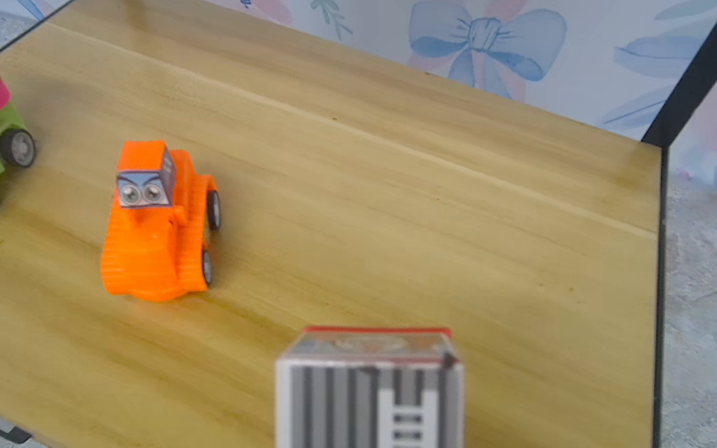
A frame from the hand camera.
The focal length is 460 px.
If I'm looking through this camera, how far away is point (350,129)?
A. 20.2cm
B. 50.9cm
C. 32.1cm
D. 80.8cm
A
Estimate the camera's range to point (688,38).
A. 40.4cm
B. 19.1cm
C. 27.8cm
A
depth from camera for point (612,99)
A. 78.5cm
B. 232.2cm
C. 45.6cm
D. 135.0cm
C
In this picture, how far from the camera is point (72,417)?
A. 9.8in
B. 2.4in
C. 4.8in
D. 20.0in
C
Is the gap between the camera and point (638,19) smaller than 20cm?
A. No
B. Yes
A
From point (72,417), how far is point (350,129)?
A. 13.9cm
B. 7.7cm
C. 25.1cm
A
